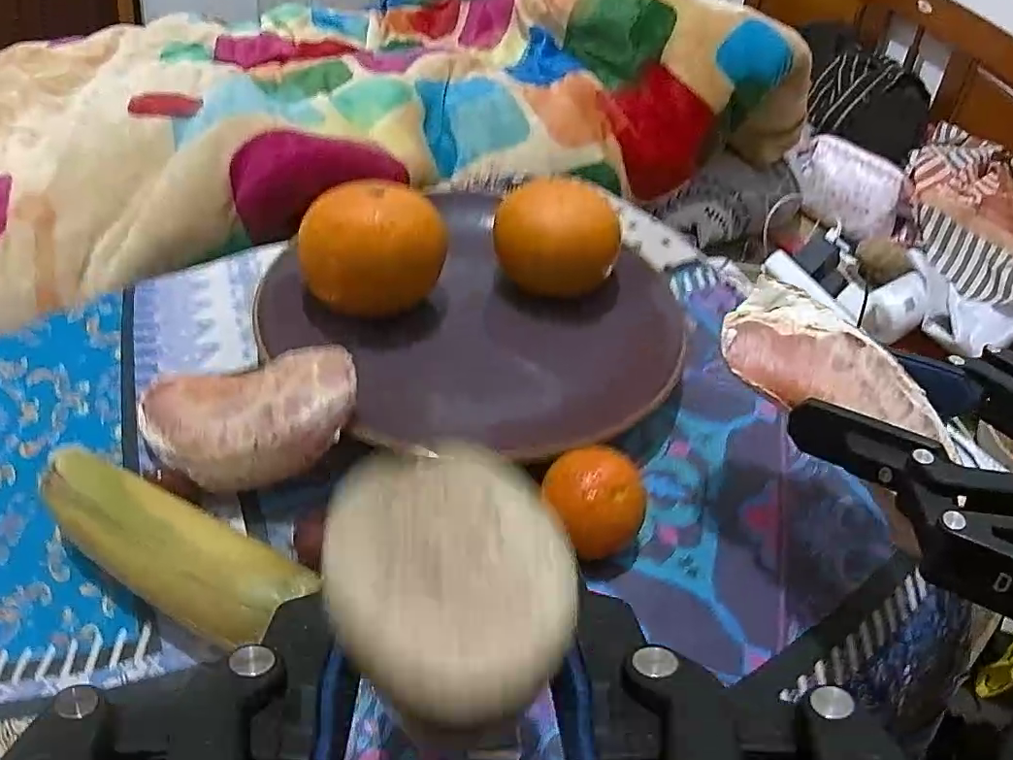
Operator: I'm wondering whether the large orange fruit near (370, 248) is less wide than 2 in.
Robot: no
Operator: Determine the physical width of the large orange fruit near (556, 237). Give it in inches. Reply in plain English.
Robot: Probably around 2.4 in.
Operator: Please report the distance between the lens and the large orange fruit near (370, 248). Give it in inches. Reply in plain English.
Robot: I'd estimate 9.4 in.
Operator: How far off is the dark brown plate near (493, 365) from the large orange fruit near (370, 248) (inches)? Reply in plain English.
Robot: Roughly 2.8 in in a straight line.
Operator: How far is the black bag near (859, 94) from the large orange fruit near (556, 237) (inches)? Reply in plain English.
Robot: ~39.5 in
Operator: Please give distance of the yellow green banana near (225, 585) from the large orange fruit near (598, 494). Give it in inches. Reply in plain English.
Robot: They're about 4.6 in apart.
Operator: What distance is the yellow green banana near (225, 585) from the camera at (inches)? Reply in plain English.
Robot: About 5.9 in.
